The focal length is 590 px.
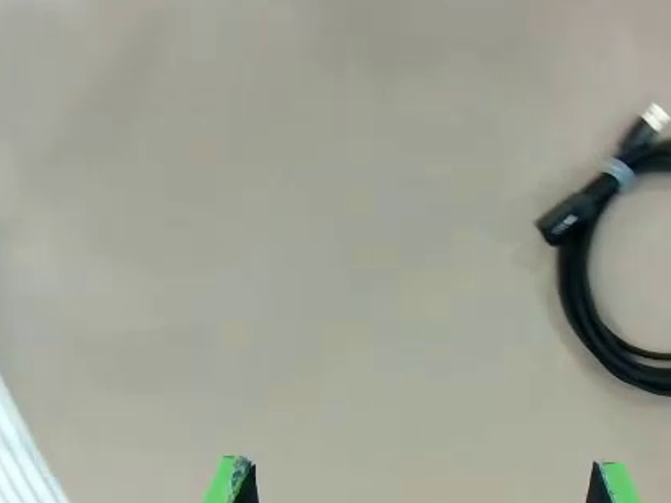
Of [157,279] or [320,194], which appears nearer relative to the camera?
[320,194]

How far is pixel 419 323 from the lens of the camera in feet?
1.14

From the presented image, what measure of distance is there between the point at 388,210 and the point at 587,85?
14.5 cm

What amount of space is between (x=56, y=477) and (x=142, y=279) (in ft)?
0.60

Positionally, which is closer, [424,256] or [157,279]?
[424,256]

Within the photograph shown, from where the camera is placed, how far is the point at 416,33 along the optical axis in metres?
0.36

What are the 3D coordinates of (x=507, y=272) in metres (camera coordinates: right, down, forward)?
(0.100, 0.012, 0.335)

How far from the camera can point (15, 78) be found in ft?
1.46

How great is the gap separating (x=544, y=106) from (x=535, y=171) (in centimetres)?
4.2

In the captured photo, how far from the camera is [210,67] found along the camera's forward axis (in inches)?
15.48

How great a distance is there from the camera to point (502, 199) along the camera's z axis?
0.34 m

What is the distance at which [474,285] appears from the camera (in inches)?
13.35

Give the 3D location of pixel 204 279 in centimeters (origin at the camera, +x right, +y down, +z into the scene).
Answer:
(-8.7, 1.7, 38.4)

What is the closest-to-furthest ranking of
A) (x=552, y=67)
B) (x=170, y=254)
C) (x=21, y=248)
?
(x=552, y=67) < (x=170, y=254) < (x=21, y=248)

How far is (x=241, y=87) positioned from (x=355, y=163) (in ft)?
0.32

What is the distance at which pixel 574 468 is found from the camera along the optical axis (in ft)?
1.04

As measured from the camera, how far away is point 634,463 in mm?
308

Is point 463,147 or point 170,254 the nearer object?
point 463,147

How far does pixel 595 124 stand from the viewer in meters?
0.33

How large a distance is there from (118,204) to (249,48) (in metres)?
0.14

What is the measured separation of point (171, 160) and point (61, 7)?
0.20 m

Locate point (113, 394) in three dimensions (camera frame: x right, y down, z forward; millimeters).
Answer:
(-163, 100, 399)

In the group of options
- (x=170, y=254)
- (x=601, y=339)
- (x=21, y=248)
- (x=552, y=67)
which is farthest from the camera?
(x=21, y=248)
